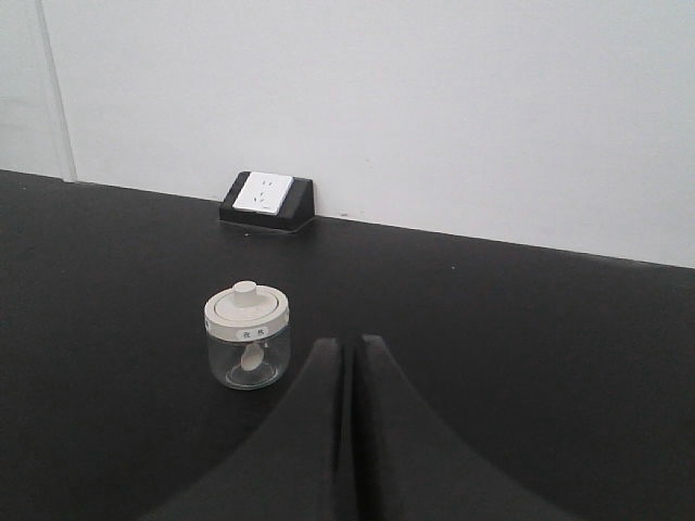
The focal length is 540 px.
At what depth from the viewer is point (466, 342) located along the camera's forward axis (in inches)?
23.68

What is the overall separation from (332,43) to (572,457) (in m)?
0.668

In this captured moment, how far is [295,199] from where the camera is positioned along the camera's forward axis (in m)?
0.918

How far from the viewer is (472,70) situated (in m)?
0.784

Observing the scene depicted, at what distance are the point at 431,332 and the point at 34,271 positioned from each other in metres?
0.563

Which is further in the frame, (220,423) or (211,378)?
(211,378)

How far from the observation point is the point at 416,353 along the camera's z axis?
582 millimetres

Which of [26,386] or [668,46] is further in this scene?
[668,46]

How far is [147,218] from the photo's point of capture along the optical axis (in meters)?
0.955

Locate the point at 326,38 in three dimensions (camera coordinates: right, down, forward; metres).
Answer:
(-0.030, -0.321, 0.847)

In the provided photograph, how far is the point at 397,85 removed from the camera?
2.733ft

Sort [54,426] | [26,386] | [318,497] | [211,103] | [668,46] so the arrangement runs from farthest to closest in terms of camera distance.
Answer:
[211,103] → [668,46] → [26,386] → [54,426] → [318,497]

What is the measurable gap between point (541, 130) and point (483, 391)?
1.405 feet

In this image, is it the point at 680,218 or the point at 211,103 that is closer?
the point at 680,218

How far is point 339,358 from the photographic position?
111 millimetres

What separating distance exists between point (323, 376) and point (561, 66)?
2.481 feet

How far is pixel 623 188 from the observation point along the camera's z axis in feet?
2.530

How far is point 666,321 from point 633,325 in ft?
0.144

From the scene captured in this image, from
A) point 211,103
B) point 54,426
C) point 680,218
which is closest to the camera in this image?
point 54,426

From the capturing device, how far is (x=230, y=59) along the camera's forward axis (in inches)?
36.37

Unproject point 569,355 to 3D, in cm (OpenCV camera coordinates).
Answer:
(24.2, 12.3, 57.9)

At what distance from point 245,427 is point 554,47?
0.627 m

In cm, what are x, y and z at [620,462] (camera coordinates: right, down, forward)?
(22.7, 18.4, 44.3)
